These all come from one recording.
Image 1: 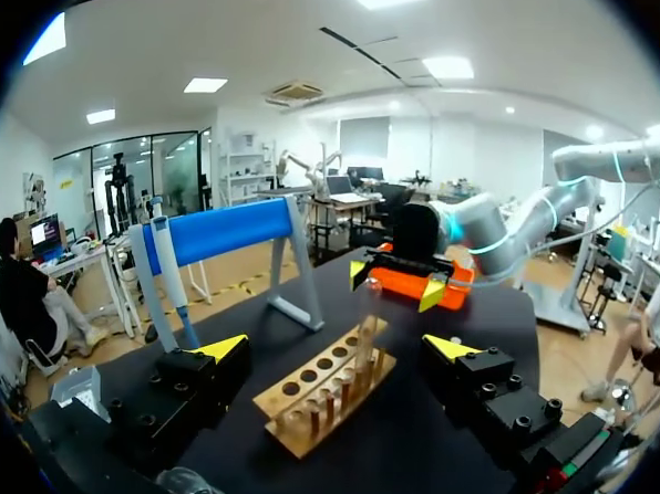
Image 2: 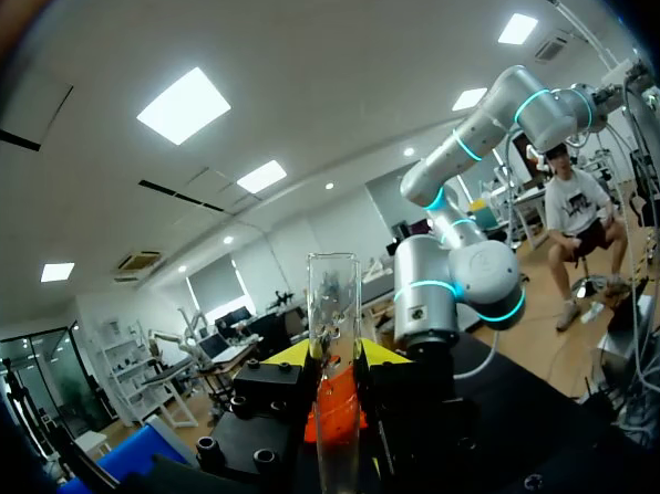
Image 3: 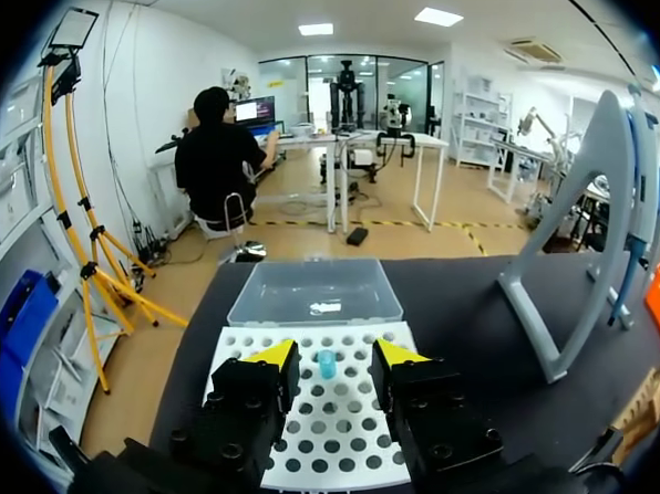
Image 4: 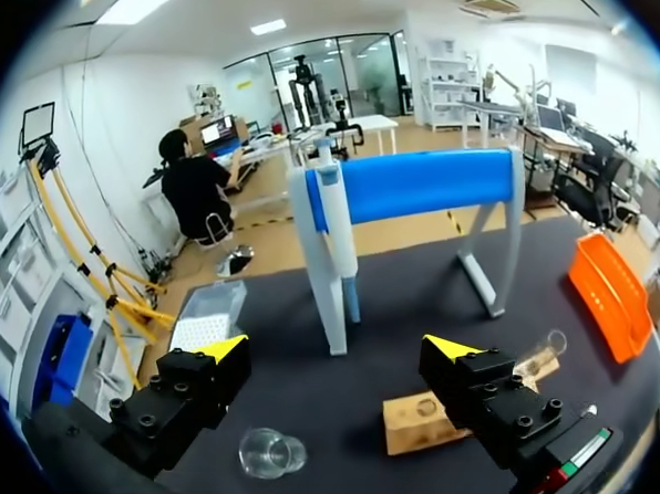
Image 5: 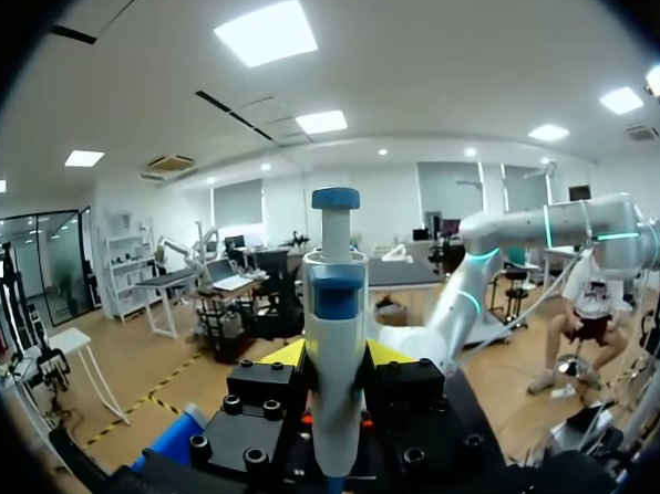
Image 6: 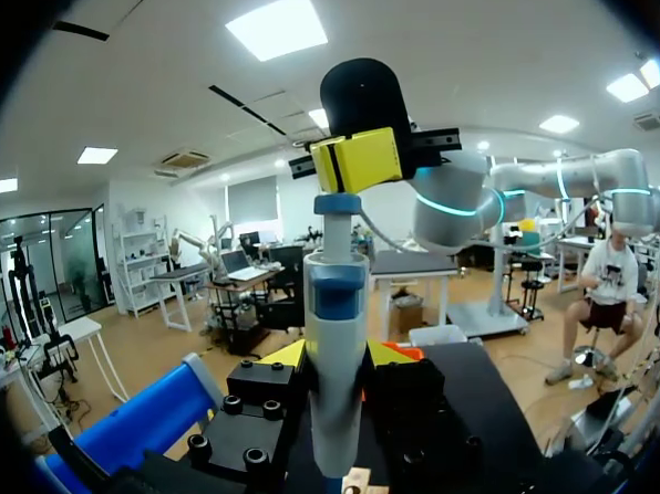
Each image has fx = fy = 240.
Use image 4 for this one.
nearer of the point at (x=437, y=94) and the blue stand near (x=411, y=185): the blue stand near (x=411, y=185)
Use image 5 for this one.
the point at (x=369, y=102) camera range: 91.8 inches
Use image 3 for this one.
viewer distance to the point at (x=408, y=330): 5.7 inches
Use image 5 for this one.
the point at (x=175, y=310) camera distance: 135.1 inches
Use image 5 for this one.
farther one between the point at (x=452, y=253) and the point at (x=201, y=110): the point at (x=452, y=253)
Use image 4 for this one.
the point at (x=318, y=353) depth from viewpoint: 14.2 inches
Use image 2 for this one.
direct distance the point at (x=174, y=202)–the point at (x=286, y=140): 61.9 inches
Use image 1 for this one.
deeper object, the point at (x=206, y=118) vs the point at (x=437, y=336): the point at (x=206, y=118)
